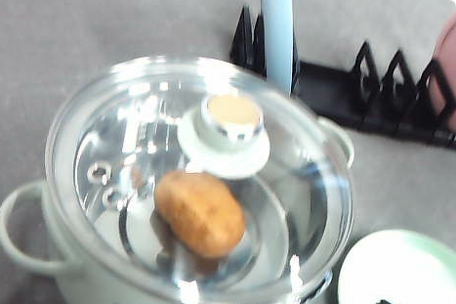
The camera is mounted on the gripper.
[request] Would the gripper need to open less wide for the potato than for the lid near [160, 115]?
[reply] yes
[request] Which has less clearance from the photo's top edge, the potato or the lid?
[reply] the lid
